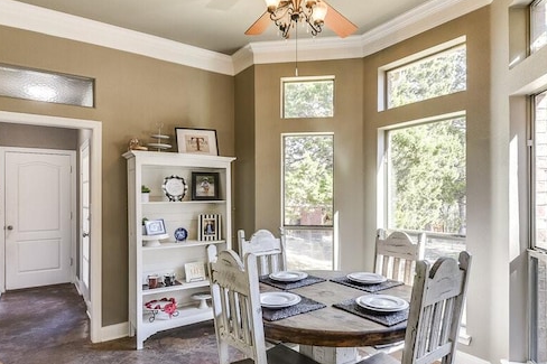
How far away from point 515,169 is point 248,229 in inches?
103

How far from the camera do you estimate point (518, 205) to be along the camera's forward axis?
230 centimetres

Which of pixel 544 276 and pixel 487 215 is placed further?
pixel 487 215

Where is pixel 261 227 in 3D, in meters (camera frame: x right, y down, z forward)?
(-0.12, 0.51, 3.79)

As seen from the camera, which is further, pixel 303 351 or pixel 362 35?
pixel 362 35

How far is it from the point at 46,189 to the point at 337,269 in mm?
4687

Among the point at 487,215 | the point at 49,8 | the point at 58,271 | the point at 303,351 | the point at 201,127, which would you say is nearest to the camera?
the point at 303,351

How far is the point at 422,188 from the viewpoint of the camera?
10.4 feet

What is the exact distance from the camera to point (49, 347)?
3293mm

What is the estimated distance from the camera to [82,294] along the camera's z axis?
4928 millimetres

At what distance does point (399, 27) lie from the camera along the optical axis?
10.7ft

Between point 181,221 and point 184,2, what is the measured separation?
2.13 meters

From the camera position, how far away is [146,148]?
11.7 feet

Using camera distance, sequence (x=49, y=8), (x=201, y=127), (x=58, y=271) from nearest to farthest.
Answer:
(x=49, y=8), (x=201, y=127), (x=58, y=271)

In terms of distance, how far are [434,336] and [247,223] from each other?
2.66 m

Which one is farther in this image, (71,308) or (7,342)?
(71,308)

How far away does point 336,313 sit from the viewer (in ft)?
5.80

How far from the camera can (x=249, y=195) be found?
3925 mm

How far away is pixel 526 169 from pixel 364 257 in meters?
1.71

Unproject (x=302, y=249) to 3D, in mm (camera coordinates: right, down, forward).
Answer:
(320, 745, 3779)

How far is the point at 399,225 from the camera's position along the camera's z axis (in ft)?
11.0

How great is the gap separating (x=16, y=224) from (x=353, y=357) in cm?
548

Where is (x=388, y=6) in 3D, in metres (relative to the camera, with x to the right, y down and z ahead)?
(1.00, -1.52, 3.03)
